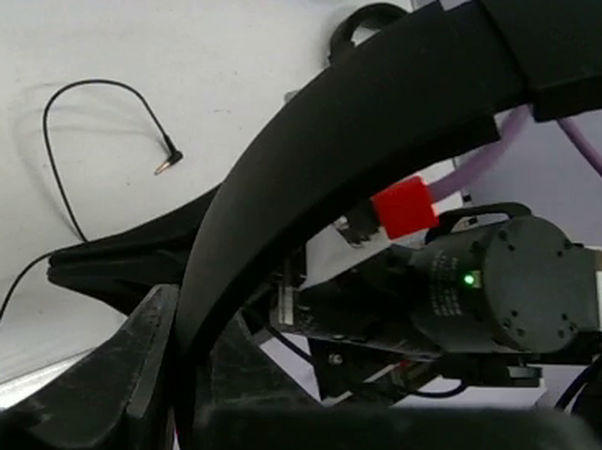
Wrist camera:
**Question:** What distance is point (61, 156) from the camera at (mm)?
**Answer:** 449 millimetres

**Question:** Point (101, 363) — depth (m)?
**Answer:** 0.093 metres

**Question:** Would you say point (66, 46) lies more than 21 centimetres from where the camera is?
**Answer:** Yes

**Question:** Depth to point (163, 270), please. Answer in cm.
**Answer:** 29.8 centimetres

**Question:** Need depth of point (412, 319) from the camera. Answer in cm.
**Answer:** 31.5 centimetres

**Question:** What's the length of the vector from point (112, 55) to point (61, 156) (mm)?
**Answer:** 98 millimetres

